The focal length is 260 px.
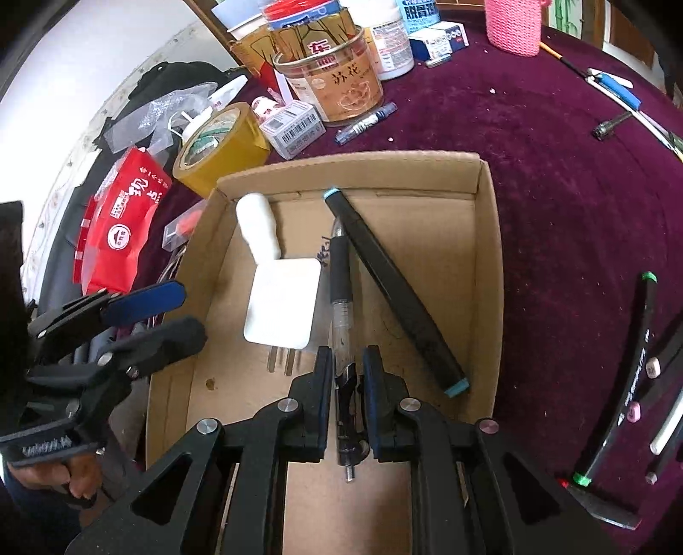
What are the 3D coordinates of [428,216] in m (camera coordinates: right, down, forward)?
(0.054, -0.046, 0.156)

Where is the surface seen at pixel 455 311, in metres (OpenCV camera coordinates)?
(0.063, 0.013, 0.137)

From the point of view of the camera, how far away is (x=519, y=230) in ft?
0.45

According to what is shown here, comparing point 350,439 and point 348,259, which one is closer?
point 350,439

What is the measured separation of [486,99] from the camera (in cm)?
17.2

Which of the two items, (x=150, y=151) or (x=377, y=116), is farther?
(x=150, y=151)

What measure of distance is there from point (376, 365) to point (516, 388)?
0.291 ft

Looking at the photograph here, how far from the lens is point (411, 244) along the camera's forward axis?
155 mm

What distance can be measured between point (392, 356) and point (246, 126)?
0.23m

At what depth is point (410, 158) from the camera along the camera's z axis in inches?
5.13

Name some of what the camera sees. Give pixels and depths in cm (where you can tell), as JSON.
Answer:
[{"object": "clear-barrelled pen", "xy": [341, 290]}, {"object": "cardboard box", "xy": [491, 256], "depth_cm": 11.5}]

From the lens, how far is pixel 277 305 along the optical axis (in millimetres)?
140

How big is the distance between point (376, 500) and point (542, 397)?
4.46 inches

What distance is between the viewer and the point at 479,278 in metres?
0.13

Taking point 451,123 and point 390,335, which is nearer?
point 390,335

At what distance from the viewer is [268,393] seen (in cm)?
15.2

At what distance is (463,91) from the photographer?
0.18 meters

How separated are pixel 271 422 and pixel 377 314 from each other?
9.3cm
